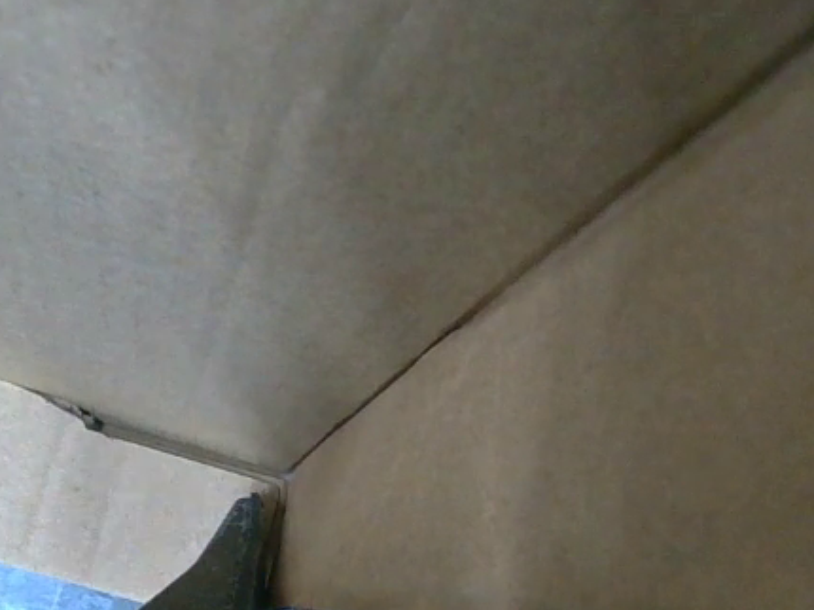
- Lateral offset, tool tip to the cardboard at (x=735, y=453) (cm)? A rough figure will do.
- About 3 cm to the right.
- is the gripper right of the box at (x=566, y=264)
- No
